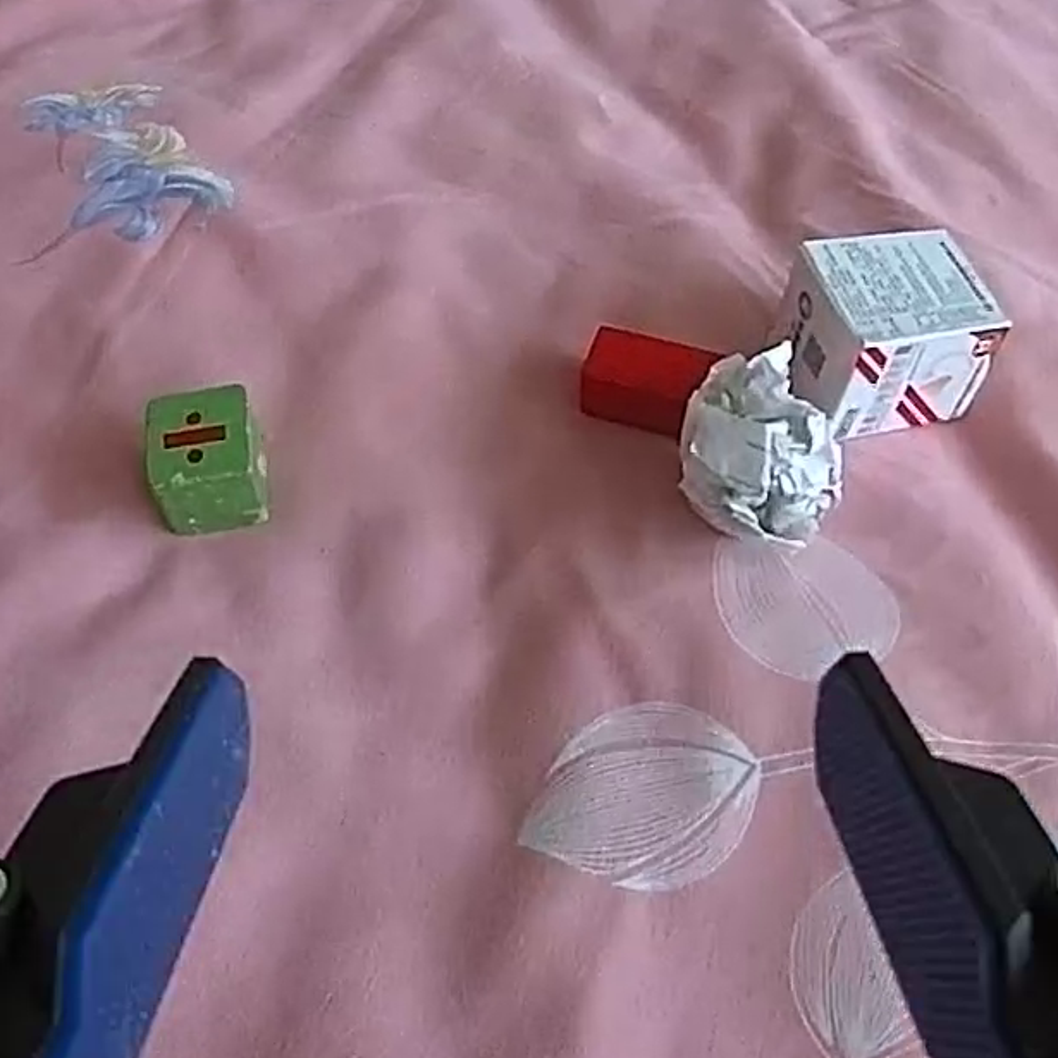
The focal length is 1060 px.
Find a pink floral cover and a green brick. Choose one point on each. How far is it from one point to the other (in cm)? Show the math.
Pink floral cover: at (362, 9), depth ≈ 46.4 cm
Green brick: at (209, 475), depth ≈ 27.2 cm
Gap in the image plane ≈ 20.6 cm
Depth gap = 46.4 - 27.2 = 19.2 cm
Total distance = √(gap in the image plane² + depth gap²) = √(20.6² + 19.2²) = 28.2 cm
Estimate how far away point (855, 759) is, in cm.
10.3
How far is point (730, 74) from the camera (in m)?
0.427
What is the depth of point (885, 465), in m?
0.301
